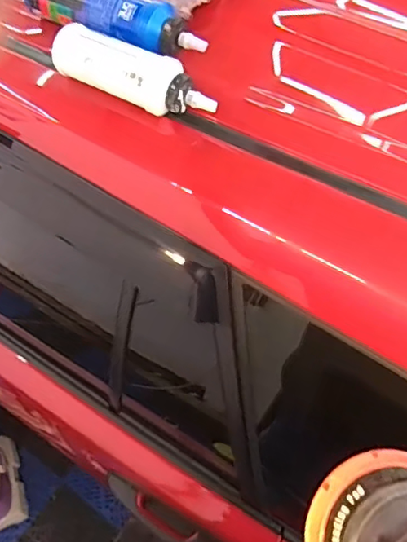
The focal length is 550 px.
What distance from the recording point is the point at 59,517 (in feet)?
6.68

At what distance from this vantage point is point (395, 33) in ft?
8.03

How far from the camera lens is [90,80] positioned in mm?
615

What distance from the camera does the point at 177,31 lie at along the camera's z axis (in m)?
0.61

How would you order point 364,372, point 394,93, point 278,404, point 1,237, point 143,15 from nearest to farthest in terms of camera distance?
point 143,15
point 364,372
point 278,404
point 1,237
point 394,93

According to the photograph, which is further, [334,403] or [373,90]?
[373,90]

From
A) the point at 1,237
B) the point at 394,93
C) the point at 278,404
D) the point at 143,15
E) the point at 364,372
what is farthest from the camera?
the point at 394,93

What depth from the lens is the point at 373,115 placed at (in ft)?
7.65

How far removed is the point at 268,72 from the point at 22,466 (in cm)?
191.6

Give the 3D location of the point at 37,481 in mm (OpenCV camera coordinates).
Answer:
(-630, 795, 2099)

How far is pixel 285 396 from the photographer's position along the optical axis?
968 millimetres

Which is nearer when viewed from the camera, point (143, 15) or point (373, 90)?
point (143, 15)

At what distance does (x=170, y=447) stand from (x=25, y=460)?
1431mm

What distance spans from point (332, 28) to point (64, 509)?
2278 millimetres

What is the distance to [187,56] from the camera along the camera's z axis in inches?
96.83

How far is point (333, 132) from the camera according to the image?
259.2 cm

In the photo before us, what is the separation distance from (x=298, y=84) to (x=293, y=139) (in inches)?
9.71

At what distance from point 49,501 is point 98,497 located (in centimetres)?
20.1

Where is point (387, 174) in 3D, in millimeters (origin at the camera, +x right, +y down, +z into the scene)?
(851, -450, 2583)

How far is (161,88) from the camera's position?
59.1cm

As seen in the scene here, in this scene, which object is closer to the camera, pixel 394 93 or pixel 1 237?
pixel 1 237

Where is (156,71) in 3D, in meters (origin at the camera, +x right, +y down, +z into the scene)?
(-0.051, -0.216, 0.589)

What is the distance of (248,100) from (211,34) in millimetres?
331
